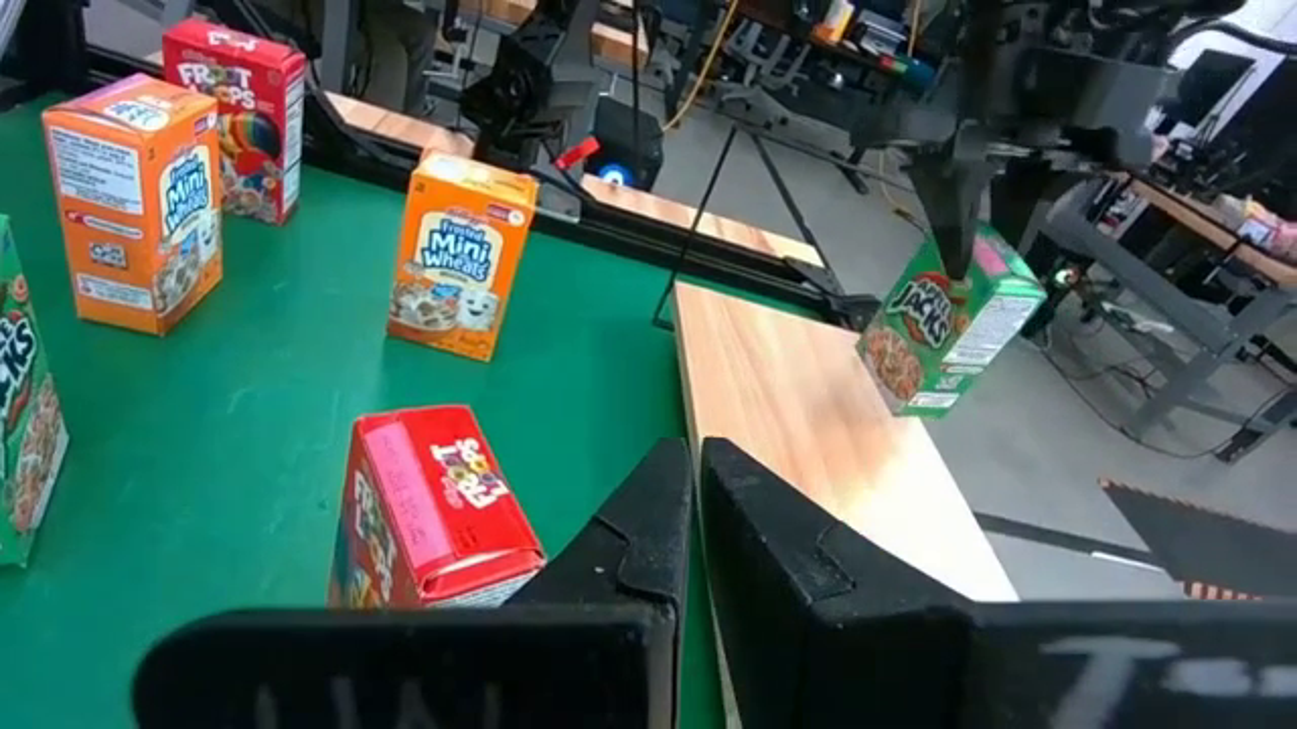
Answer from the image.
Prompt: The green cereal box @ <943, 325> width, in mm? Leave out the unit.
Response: 81

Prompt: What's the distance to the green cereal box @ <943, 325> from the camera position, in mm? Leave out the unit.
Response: 426

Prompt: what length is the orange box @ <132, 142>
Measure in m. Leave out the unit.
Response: 0.133

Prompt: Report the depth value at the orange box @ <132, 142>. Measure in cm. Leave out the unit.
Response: 30.7

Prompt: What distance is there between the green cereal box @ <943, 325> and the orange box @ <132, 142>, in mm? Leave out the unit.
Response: 455

